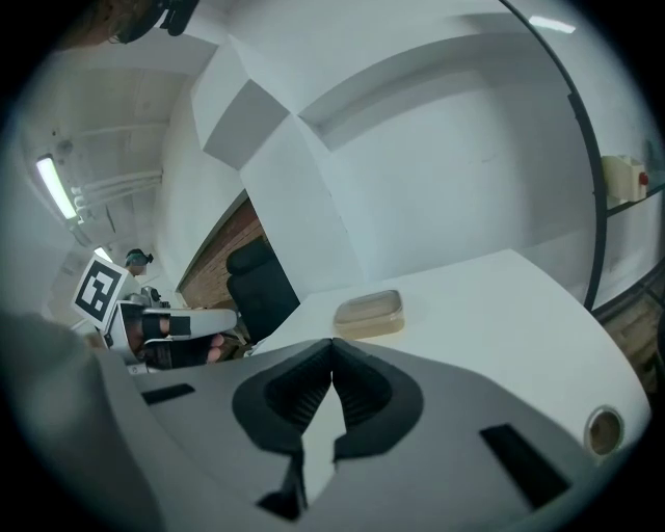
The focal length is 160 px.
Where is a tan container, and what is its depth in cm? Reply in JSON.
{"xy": [369, 313], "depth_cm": 31.9}
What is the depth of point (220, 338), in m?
0.165
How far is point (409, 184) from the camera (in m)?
0.527
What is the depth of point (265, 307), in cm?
88.6
